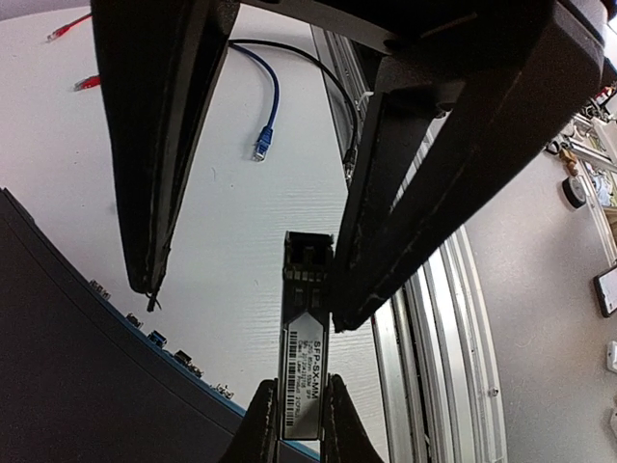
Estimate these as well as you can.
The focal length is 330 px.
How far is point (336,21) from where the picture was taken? Relative to the camera, point (336,21) sits at a depth of 0.08 m.
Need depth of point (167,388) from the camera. Looking through the camera, point (167,388) is about 0.21 m away.
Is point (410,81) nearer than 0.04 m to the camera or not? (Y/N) N
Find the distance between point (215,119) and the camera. The depth of point (215,119) is 0.37 m.
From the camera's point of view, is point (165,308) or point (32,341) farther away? Ranking point (32,341) and point (165,308) by depth, the farther comes out as point (165,308).
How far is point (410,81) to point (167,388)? Point (410,81) and point (167,388) are 0.24 m apart.
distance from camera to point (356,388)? Point (356,388) appears at a camera distance of 0.28 m.
